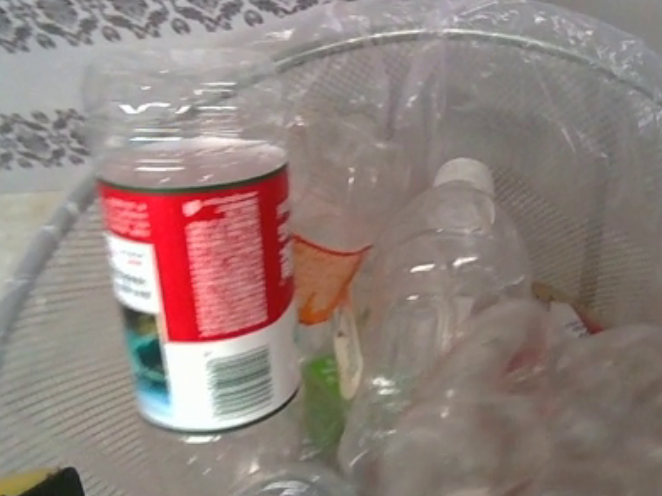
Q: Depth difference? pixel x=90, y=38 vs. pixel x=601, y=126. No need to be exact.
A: 29 cm, approximately.
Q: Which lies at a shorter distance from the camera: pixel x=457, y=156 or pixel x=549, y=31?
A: That's pixel x=549, y=31.
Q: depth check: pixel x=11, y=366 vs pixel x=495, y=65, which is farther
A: It would be pixel x=495, y=65.
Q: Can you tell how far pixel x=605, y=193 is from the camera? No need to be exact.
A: Around 28 cm.
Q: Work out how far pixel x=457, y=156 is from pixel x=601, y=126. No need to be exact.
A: It's about 9 cm.
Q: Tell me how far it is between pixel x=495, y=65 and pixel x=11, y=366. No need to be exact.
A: Roughly 22 cm in a straight line.
